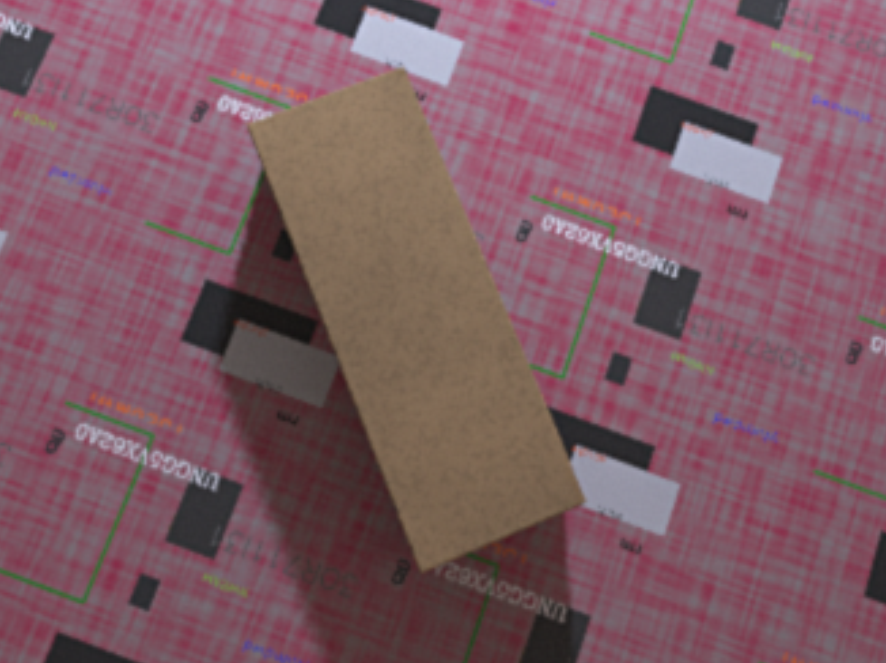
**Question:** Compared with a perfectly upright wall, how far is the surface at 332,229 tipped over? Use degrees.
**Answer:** Approximately 90 degrees.

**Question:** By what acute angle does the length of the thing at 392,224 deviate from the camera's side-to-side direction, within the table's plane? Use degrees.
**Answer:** Approximately 68 degrees.

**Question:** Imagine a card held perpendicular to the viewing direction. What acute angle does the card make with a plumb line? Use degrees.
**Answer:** Approximately 82 degrees.

